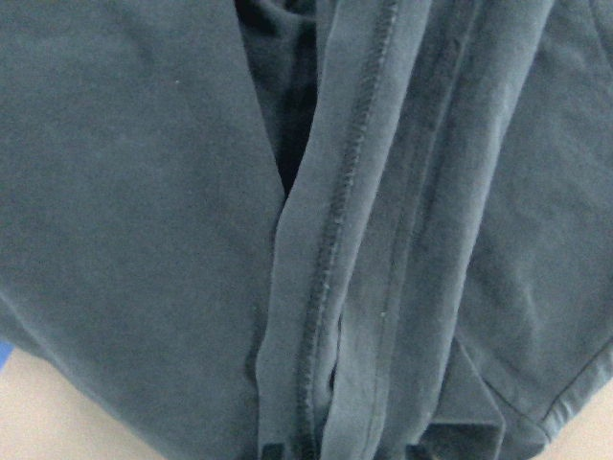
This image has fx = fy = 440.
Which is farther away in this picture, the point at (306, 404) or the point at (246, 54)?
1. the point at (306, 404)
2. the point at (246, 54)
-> 2. the point at (246, 54)
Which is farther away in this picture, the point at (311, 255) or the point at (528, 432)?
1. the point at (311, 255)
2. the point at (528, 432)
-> 2. the point at (528, 432)
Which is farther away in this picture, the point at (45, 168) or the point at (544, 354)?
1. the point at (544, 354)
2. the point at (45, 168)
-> 1. the point at (544, 354)
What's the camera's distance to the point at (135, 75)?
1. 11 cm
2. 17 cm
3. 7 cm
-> 2. 17 cm
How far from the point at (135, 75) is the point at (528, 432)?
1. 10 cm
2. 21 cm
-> 2. 21 cm
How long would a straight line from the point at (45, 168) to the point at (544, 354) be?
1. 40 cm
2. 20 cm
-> 2. 20 cm
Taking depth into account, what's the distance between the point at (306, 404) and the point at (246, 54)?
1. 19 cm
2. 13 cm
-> 2. 13 cm
